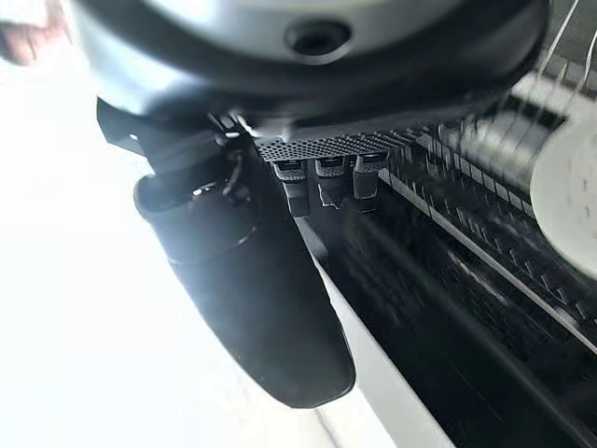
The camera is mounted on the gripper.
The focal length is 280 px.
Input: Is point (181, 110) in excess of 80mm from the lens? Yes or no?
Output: no
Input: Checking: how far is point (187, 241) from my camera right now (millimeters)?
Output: 57mm
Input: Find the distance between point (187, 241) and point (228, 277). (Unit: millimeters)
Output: 12mm
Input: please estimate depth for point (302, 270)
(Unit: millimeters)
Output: 72mm
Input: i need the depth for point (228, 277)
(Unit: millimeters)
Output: 61mm
